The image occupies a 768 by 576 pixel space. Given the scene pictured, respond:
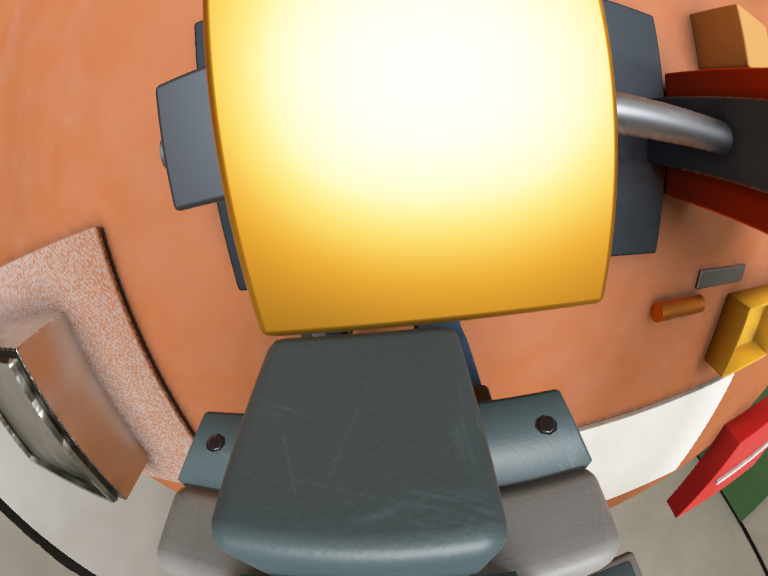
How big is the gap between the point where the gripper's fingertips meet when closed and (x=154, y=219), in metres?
0.149

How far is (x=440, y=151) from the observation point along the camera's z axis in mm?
39

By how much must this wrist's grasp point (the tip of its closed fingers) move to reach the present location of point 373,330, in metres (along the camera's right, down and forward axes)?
(-0.005, 0.042, 0.034)

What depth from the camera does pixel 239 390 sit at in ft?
0.745

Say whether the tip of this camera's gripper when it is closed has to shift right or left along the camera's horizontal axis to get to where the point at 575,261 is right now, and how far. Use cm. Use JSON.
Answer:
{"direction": "right", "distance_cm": 3.1}

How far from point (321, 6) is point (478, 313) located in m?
0.049

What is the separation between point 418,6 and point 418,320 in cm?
4.5

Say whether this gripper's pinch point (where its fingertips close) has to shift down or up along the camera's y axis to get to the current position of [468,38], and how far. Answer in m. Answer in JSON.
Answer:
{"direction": "up", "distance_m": 0.016}

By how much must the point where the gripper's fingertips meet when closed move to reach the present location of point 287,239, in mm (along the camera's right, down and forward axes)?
(-12, 9, -124)

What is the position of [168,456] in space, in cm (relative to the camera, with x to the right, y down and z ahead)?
(-23.2, 18.1, 26.5)

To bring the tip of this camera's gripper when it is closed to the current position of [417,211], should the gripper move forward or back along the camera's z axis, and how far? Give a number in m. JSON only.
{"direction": "back", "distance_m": 0.126}

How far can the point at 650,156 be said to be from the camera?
13.5cm

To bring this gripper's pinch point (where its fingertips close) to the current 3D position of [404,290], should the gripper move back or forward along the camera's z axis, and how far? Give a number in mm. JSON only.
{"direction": "back", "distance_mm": 121}

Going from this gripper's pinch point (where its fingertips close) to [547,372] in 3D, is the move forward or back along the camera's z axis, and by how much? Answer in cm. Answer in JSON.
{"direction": "forward", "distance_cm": 5.0}

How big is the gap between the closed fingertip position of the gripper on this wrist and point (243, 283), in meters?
0.081

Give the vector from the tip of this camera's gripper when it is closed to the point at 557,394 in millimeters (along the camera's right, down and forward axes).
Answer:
(38, 38, -108)

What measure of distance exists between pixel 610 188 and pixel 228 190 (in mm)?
56

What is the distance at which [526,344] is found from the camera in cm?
20.7

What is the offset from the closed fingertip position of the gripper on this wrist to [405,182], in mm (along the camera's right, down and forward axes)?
(4, 2, -127)

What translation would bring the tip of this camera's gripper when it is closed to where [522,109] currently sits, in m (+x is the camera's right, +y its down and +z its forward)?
(0.020, -0.008, -0.132)
